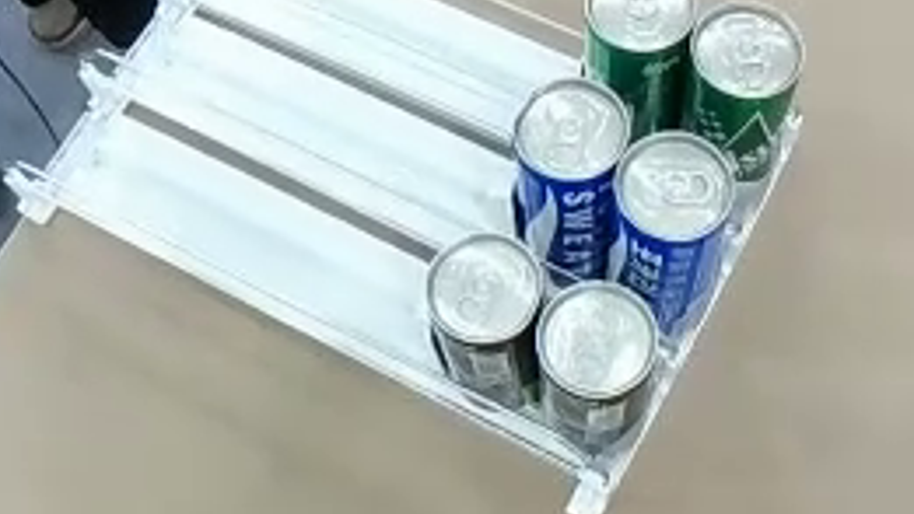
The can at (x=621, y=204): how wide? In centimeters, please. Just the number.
4.4
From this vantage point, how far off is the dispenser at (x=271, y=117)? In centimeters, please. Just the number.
72.1
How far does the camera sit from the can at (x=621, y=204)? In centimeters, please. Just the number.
52.2
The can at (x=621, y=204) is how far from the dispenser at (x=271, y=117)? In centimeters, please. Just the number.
26.6
